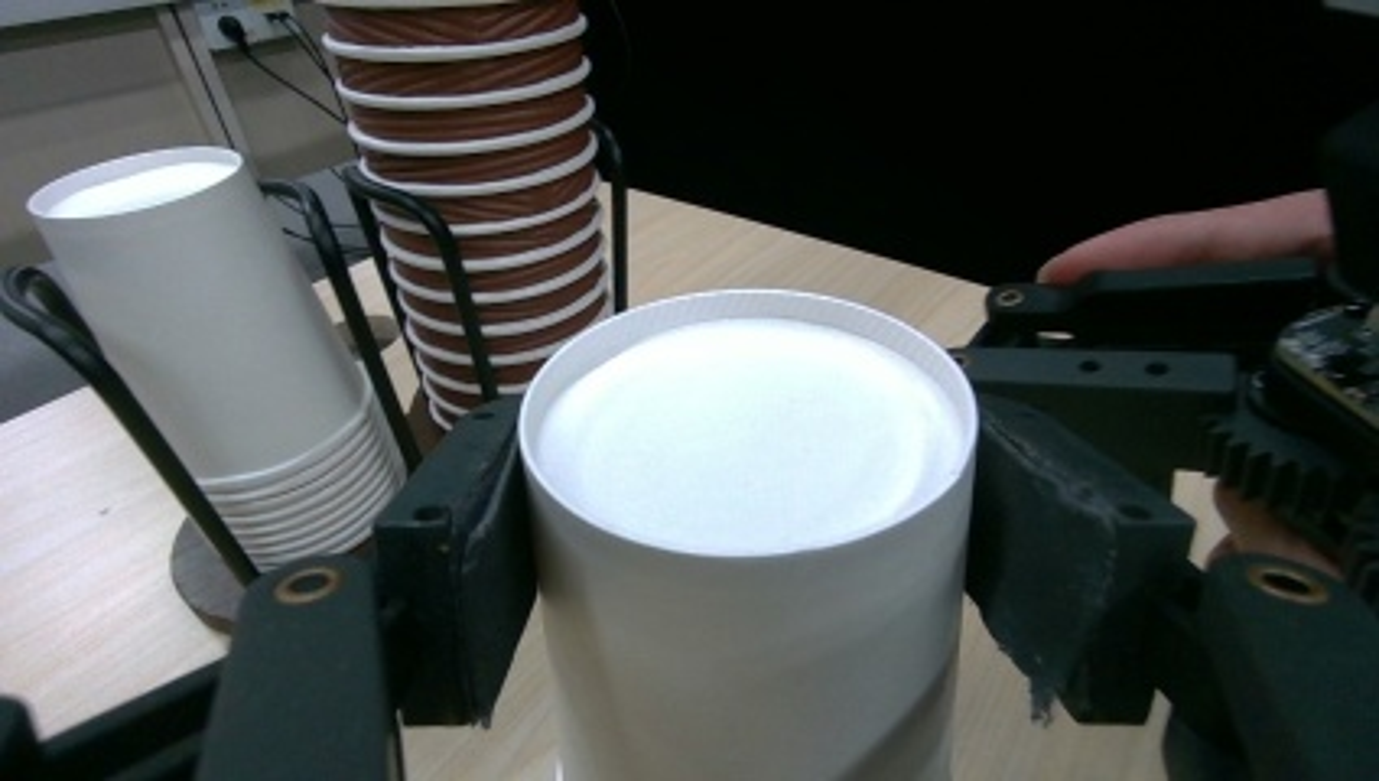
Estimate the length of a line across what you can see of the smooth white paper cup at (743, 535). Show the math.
Physical size ≈ 4.9 cm
Opposite edges: (538, 535), (964, 535)
Size in pixels = 964 - 538 = 426 px
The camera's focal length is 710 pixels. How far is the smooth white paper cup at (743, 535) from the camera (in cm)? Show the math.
Distance from the camera = focal length × physical size / size in pixels = 710 × 4.9 / 426 = 8.2 cm
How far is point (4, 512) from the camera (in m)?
0.302
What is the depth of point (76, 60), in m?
1.132
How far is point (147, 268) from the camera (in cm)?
19.1
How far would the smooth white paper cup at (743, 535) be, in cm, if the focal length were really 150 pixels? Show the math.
Distance from the camera = focal length × physical size / size in pixels = 150 × 4.9 / 426 = 1.7 cm
